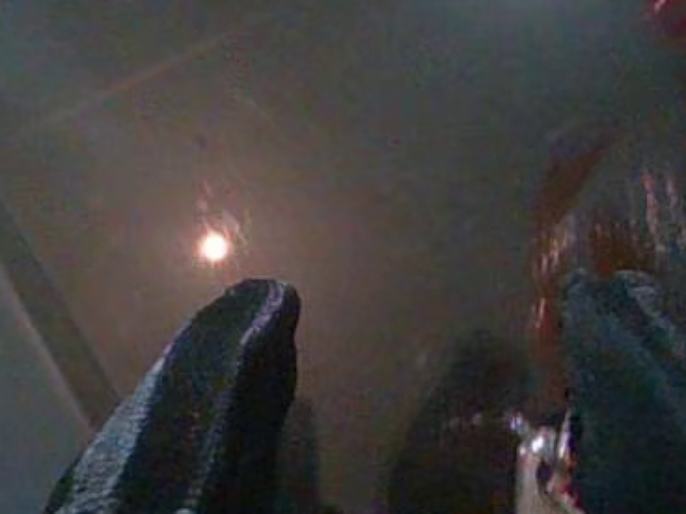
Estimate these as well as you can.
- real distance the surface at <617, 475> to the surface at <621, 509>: 0.4 cm
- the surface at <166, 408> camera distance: 7.4 cm
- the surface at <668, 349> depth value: 7.7 cm
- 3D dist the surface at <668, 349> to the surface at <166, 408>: 5.1 cm
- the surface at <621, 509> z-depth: 8.1 cm
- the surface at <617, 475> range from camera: 8.3 cm
